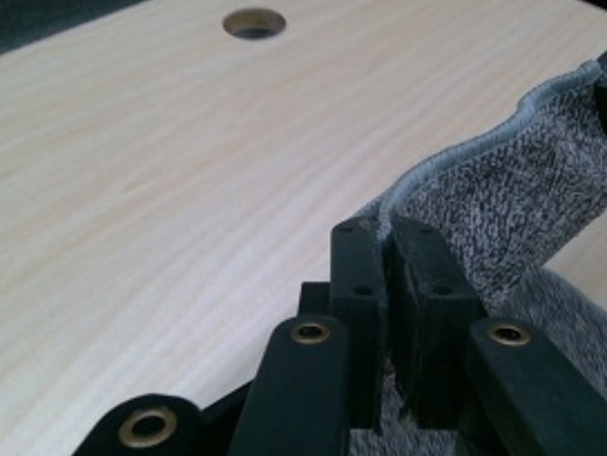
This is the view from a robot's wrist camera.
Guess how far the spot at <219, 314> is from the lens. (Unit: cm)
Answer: around 23.0 cm
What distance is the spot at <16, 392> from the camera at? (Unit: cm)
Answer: around 20.8 cm
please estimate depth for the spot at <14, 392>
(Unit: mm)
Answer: around 208 mm
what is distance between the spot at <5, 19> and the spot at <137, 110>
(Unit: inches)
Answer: around 63.0 in
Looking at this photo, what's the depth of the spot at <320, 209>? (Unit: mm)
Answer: around 270 mm
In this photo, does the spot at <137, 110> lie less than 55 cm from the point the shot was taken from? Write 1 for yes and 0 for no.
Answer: 1
